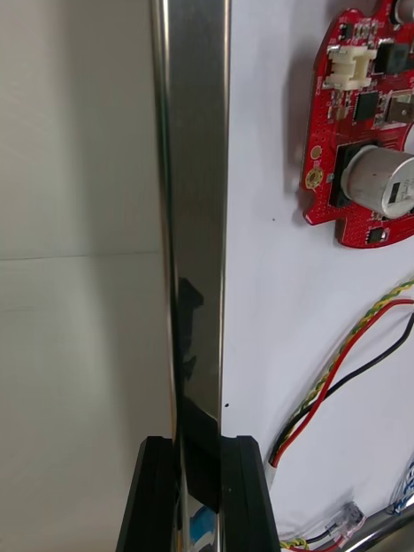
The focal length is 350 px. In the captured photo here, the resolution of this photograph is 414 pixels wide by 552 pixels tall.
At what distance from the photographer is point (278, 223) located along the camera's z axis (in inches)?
5.26

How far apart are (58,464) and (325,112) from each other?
0.576ft

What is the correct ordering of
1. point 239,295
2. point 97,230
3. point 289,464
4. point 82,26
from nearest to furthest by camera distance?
point 82,26 < point 97,230 < point 239,295 < point 289,464

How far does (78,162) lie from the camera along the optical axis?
10.4cm

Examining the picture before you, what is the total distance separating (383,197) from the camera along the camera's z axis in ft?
0.387

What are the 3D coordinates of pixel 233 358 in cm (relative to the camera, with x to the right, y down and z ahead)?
(1.2, 3.7, 15.5)

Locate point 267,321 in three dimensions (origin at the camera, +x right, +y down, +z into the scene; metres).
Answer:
(0.026, 0.020, 0.152)

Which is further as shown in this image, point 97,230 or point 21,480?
point 21,480

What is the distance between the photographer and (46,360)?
12.8 centimetres

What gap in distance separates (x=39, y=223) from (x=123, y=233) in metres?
0.026

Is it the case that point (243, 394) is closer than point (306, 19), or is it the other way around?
point (306, 19)

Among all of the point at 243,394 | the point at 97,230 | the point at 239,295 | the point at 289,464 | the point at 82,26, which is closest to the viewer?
the point at 82,26

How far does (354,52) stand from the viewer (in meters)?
0.106

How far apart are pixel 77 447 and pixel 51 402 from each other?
0.091ft

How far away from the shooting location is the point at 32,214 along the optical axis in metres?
0.106

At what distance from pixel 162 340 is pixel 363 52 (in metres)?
0.119

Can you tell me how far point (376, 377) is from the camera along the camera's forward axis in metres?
0.193

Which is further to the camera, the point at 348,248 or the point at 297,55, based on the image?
the point at 348,248

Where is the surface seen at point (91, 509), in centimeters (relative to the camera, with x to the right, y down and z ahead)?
(-5.6, 11.4, 16.8)

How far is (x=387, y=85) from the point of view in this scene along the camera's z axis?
0.117m

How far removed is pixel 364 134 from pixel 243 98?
46mm

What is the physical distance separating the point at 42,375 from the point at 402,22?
0.560 ft

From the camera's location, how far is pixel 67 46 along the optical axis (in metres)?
0.092
